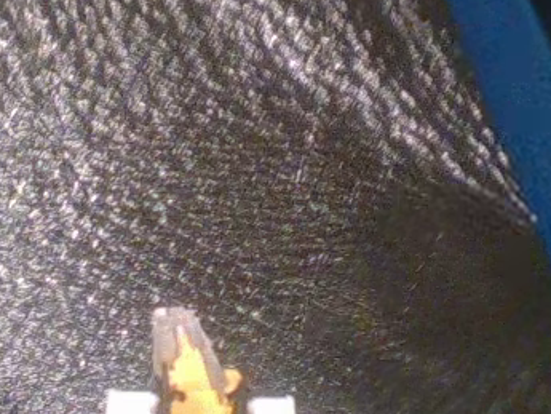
depth of the point at x=296, y=312 - 402 millimetres
depth of the point at x=368, y=253 - 423 millimetres
more distant: the point at x=56, y=115 or the point at x=511, y=95 - The point at x=511, y=95
the point at x=273, y=248 depth (from camera) - 409 millimetres
measured depth of the point at x=392, y=149 - 445 millimetres
distance camera to the point at x=128, y=74 - 412 millimetres
real distance the point at x=128, y=74 to the point at x=56, y=115 - 37 millimetres
